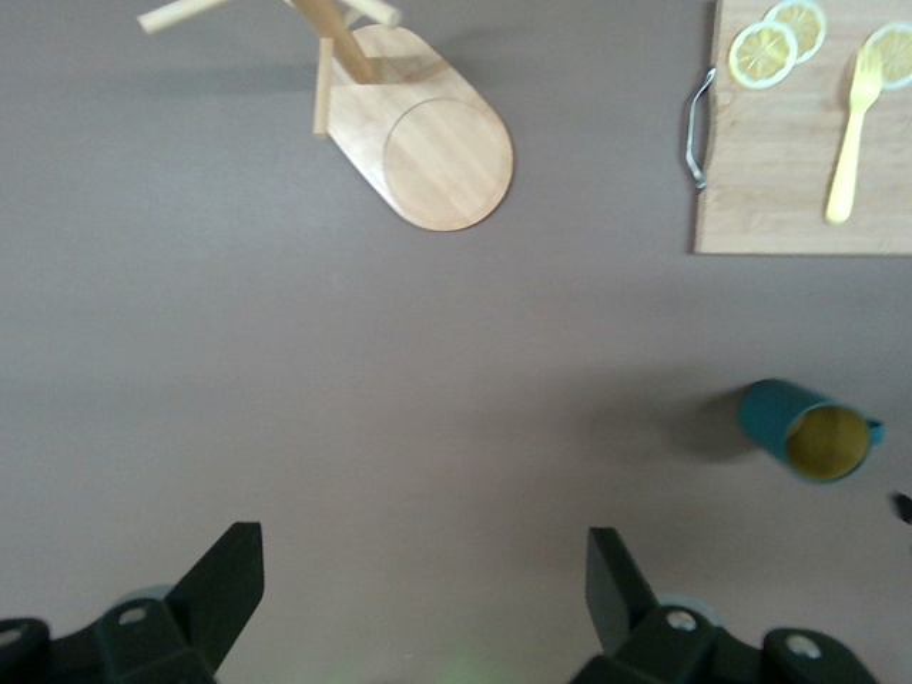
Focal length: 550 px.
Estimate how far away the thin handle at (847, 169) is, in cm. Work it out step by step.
Real span ≈ 10.5 cm
Endpoints: (835, 224), (861, 112)
Span in the image = √((861 - 835)² + (224 - 112)²) = 115 px
Depth = focal length · real span / span in the image = 550 · 10.5 / 115 = 50.2 cm
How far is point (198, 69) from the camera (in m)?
0.543
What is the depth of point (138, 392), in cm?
61.0
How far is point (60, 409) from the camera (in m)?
0.615
